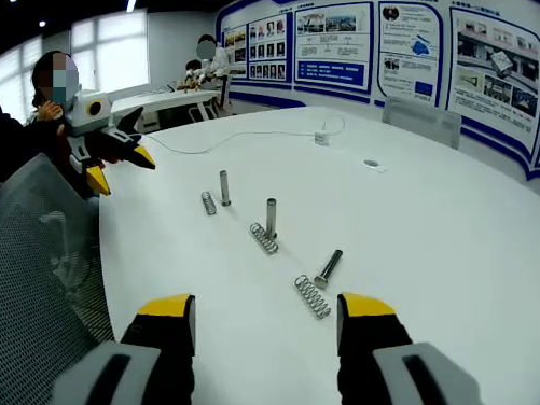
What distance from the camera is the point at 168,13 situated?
9.728 ft

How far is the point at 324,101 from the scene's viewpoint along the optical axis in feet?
8.348

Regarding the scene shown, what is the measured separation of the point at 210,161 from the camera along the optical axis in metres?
0.534

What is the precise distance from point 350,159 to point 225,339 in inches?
19.82

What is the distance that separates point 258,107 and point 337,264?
3.801 meters

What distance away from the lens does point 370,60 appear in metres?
1.820

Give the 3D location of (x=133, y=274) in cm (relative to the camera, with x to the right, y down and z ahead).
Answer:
(-17.1, 9.3, 23.9)

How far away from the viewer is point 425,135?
88.6 centimetres

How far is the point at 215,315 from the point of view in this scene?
20.6cm

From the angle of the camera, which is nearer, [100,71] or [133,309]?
[133,309]

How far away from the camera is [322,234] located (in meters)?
0.315

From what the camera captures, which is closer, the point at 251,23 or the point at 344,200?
the point at 344,200

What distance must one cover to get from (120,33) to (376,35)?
13.897 feet

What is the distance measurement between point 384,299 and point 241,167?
0.393 m

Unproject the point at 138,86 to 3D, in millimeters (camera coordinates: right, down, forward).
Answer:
(-2537, -2195, 3428)

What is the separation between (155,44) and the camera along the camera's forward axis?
3.194 meters

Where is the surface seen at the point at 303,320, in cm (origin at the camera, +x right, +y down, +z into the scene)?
(3.3, 11.8, 20.4)

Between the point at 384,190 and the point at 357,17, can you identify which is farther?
the point at 357,17

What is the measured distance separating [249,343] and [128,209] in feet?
1.032

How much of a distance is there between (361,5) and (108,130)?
2575 millimetres

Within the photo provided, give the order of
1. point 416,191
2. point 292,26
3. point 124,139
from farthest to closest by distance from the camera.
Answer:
point 292,26 > point 416,191 > point 124,139

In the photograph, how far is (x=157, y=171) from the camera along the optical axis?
1.599 feet

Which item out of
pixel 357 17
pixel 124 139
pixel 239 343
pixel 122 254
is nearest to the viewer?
pixel 239 343
